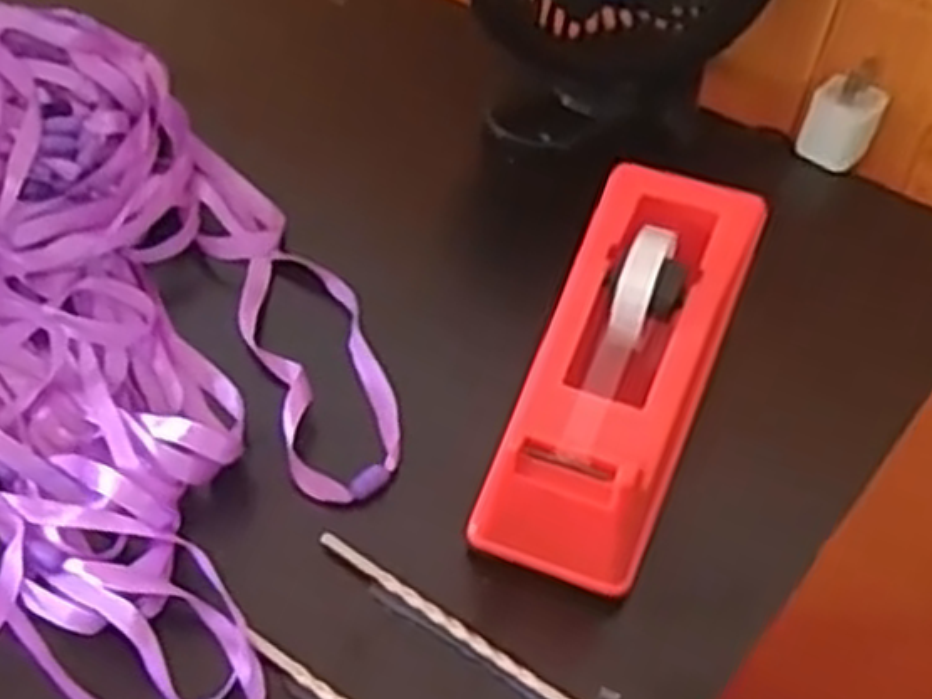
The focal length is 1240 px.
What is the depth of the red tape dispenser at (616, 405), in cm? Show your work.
Edges: (691, 178), (544, 575)
Physical size: about 15.7 cm
Size in pixels = sqrt((691 - 544)^2 + (575 - 178)^2) = 423 px
Distance = focal length * physical size / size in pixels = 1240 * 15.7 / 423 = 46.0 cm
